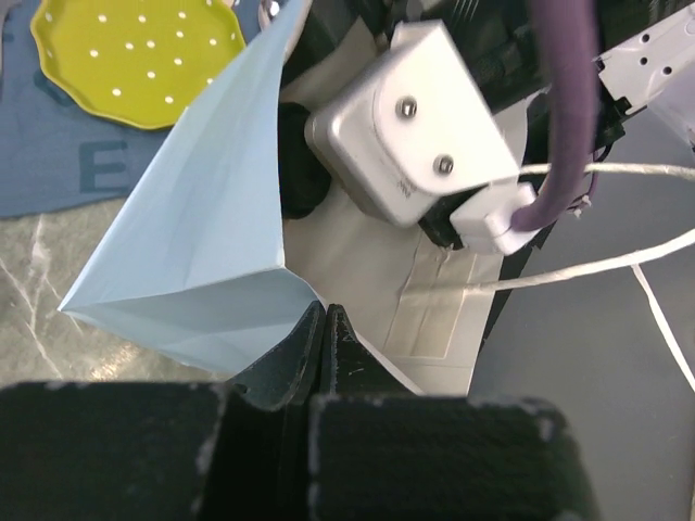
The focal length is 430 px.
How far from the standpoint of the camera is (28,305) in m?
0.350

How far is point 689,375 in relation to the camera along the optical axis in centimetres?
54.8

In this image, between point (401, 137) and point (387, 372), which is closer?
point (387, 372)

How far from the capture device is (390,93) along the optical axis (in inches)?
4.35

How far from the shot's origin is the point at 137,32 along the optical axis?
434 mm

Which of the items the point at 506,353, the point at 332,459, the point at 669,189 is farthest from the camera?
the point at 669,189

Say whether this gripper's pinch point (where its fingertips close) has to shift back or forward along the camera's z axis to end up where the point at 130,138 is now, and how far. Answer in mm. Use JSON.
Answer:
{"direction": "forward", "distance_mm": 257}

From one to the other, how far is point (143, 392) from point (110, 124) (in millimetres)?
449

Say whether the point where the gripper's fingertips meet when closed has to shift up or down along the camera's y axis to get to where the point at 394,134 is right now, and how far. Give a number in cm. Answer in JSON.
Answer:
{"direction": "up", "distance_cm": 5.2}

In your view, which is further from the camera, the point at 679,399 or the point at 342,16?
the point at 679,399

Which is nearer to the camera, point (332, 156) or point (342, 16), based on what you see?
point (332, 156)

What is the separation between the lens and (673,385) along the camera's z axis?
0.537 metres

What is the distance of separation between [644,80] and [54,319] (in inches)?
22.66

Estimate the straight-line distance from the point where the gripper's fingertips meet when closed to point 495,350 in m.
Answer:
0.373

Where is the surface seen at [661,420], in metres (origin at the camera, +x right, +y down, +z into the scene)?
(0.388, 0.193, 0.516)

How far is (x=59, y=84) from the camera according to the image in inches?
15.19

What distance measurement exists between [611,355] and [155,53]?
62.6 cm

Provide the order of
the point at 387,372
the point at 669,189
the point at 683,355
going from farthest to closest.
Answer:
the point at 669,189
the point at 683,355
the point at 387,372

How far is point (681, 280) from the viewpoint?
0.593m

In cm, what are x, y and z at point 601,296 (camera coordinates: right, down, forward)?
(32.6, 4.3, 53.9)

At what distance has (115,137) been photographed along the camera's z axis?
402 mm

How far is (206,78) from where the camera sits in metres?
0.445

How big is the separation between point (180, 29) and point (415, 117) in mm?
441

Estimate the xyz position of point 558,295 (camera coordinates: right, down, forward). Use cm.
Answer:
(26.1, 4.0, 51.8)

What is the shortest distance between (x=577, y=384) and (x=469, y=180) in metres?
0.466

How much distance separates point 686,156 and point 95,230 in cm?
84.3

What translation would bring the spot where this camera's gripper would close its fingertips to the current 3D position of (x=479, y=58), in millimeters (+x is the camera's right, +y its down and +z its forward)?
(59, -99, 18)
